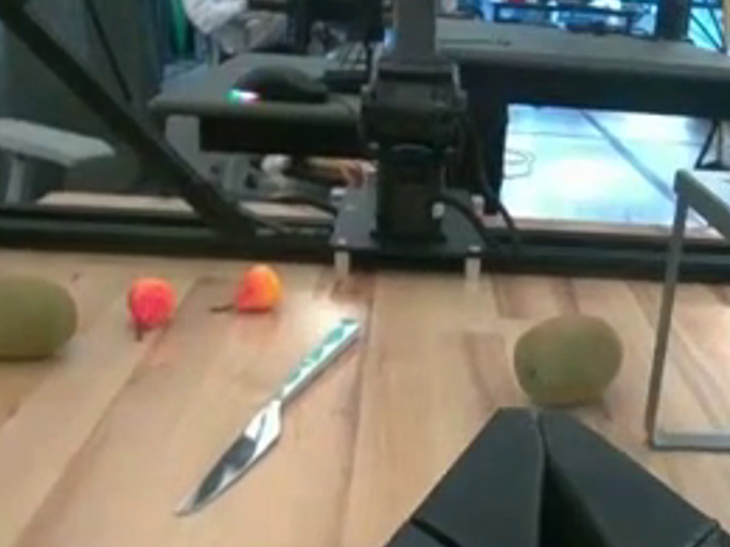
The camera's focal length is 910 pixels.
Checking: how far is the point at (x=675, y=93) from my camera right now? Tell me briefly.
=> Relative to the camera, the point at (x=675, y=93) sits at a depth of 108.8 centimeters.
Checking: how far is the point at (x=234, y=279) from my camera right now? Tell me briefly.
=> Relative to the camera, the point at (x=234, y=279) sits at a depth of 72.7 centimeters.
Checking: how far is the point at (x=40, y=270) from my camera right now? Tell me briefly.
=> Relative to the camera, the point at (x=40, y=270) sits at a depth of 72.8 centimeters.
Checking: how far is the point at (x=127, y=147) from my camera right now? Tell me briefly.
=> Relative to the camera, the point at (x=127, y=147) sits at a depth of 74.9 centimeters.
Checking: how far is the point at (x=144, y=155) from my camera right now? Tell me briefly.
=> Relative to the camera, the point at (x=144, y=155) sits at a depth of 74.5 centimeters.
Checking: how far is the point at (x=708, y=486) from my camera right now? Tell me briefly.
=> Relative to the camera, the point at (x=708, y=486) sits at a depth of 45.2 centimeters.
